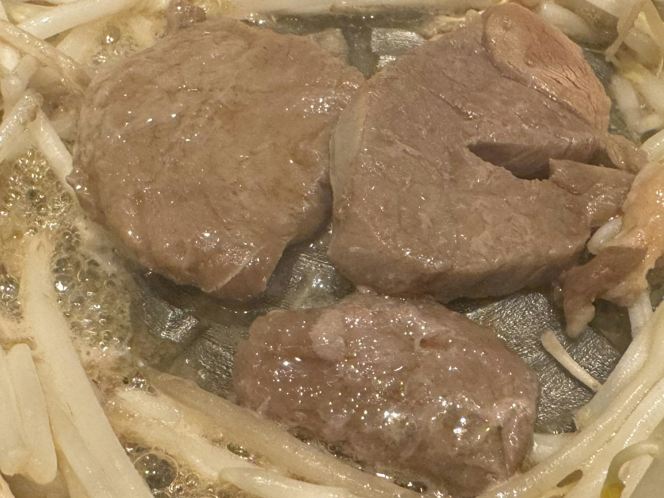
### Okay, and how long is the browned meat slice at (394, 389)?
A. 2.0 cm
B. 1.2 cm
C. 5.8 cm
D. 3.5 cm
C. 5.8 cm

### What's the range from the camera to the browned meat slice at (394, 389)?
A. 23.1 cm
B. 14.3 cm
A. 23.1 cm

